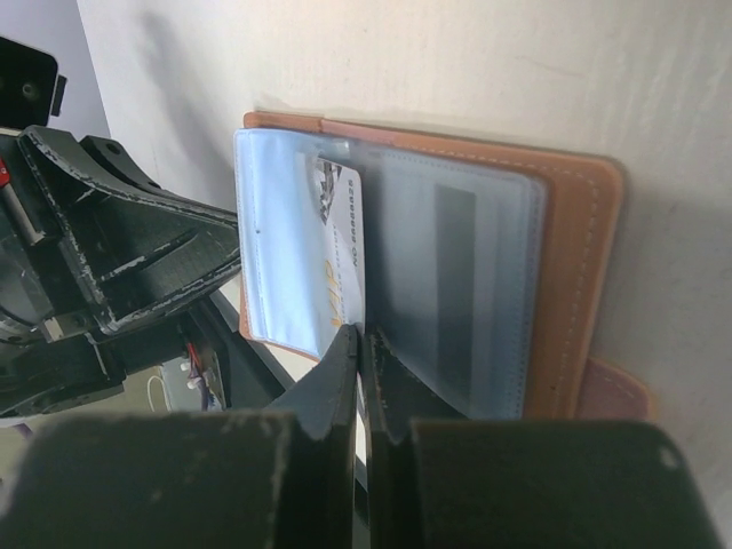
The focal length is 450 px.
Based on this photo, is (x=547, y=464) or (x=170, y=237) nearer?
(x=547, y=464)

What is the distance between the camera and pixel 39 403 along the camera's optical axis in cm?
32.2

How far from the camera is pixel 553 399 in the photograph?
106mm

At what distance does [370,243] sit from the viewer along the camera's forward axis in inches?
5.66

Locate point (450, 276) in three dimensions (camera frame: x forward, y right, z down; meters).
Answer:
(0.121, 0.024, 0.001)

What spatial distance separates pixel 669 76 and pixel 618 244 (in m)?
0.031

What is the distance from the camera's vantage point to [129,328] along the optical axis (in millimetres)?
217

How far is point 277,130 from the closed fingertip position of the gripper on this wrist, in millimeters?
78

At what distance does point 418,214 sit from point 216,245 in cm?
11.4

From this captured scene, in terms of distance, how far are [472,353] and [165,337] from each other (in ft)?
1.105

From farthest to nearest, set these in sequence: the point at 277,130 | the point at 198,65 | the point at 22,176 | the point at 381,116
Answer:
the point at 198,65, the point at 22,176, the point at 277,130, the point at 381,116

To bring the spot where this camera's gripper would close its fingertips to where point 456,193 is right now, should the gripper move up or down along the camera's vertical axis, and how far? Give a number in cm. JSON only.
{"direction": "up", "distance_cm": 3.8}

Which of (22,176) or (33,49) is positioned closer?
(22,176)

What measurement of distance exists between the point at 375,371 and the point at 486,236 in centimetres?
4.2

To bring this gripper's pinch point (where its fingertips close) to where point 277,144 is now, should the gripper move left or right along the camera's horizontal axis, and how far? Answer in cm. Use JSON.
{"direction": "left", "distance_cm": 3.0}

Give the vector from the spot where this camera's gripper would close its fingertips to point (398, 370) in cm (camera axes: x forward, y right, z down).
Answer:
(-4.7, 1.0, 0.4)

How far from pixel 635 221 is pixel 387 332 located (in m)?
0.082

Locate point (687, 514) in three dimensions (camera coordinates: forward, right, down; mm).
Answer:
(30, 22, 16)

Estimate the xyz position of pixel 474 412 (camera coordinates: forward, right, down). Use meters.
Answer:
(0.127, 0.033, 0.040)

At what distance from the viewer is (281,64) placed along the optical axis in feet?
0.543

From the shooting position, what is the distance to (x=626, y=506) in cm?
3.0

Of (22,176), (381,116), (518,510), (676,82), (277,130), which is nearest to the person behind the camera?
(518,510)

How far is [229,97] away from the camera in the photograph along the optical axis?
0.677 ft

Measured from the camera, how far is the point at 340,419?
75 millimetres

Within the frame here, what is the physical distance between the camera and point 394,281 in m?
0.138

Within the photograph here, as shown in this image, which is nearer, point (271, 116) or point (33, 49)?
point (271, 116)
